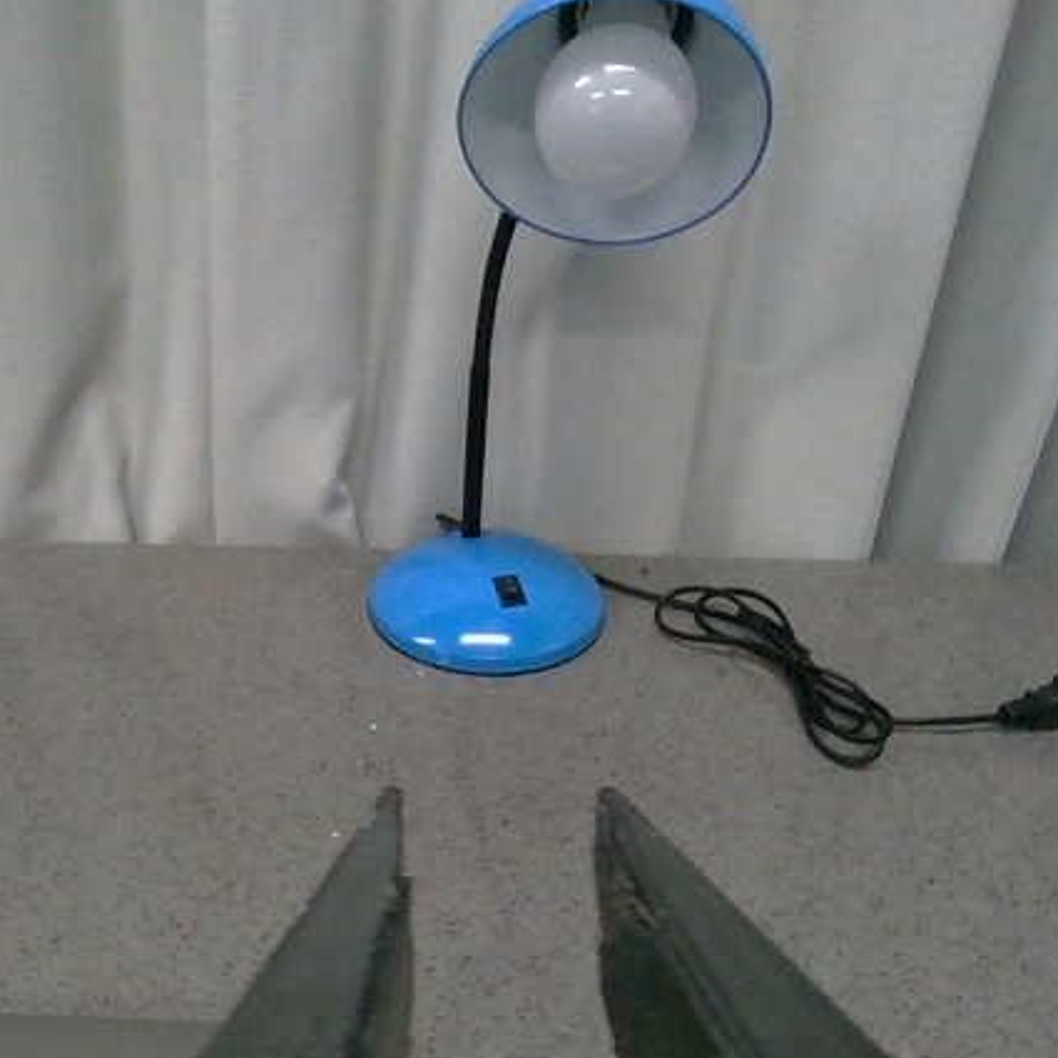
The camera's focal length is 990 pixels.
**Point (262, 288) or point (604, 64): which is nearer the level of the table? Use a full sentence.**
Of point (262, 288) and point (604, 64), point (262, 288) is lower.

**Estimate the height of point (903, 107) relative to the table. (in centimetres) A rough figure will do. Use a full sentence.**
Relative to the table, the height of point (903, 107) is 27 cm.

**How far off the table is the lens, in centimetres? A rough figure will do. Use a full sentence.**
The camera is 32 cm above the table.

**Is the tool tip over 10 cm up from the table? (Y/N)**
Y

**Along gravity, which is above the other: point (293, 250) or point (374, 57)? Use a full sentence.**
The one that's higher is point (374, 57).

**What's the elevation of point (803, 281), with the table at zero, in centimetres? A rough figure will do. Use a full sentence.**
Relative to the table, the height of point (803, 281) is 18 cm.

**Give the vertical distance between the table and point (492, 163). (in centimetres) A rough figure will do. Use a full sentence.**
Point (492, 163) is 26 cm above the table.

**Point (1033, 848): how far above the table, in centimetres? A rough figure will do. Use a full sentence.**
Measured up from the table, point (1033, 848) is at 0 cm.

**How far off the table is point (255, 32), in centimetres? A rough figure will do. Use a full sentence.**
Measured up from the table, point (255, 32) is at 31 cm.

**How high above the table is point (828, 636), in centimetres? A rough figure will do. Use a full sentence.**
Measured up from the table, point (828, 636) is at 0 cm.

